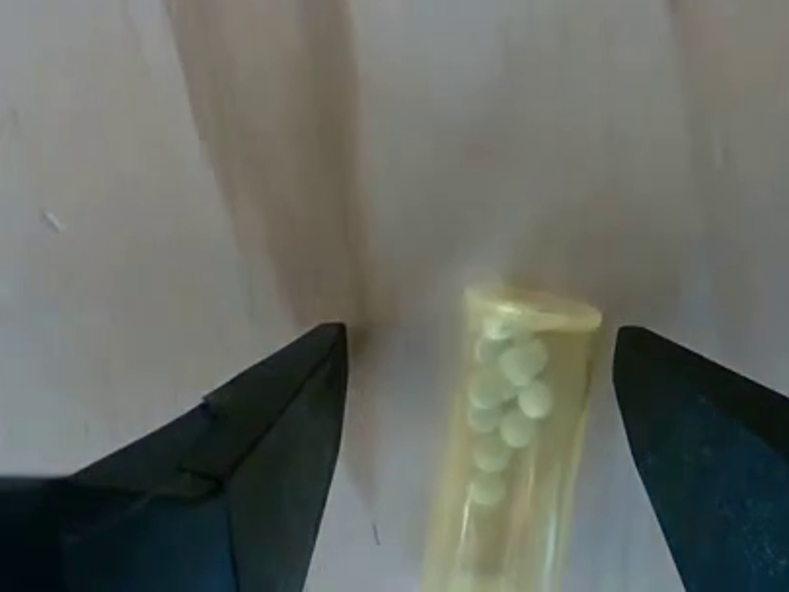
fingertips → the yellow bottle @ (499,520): 3.5 centimeters
